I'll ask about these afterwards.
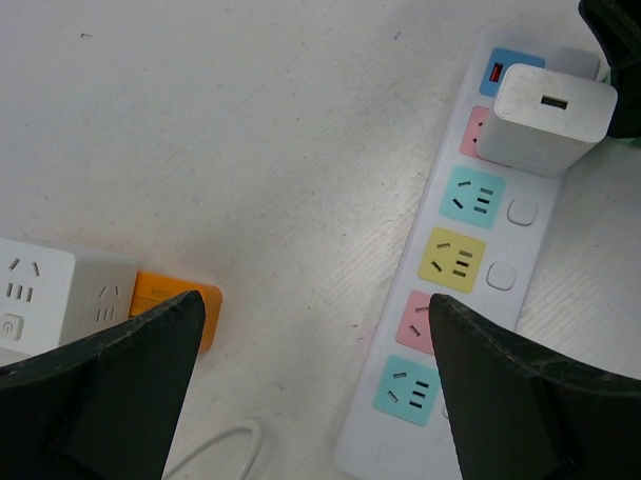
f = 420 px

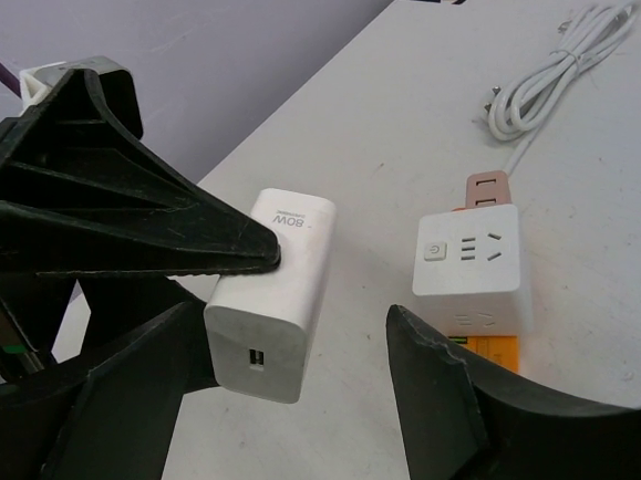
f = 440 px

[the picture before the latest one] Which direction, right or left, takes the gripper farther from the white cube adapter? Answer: right
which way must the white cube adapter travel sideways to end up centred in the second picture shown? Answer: left
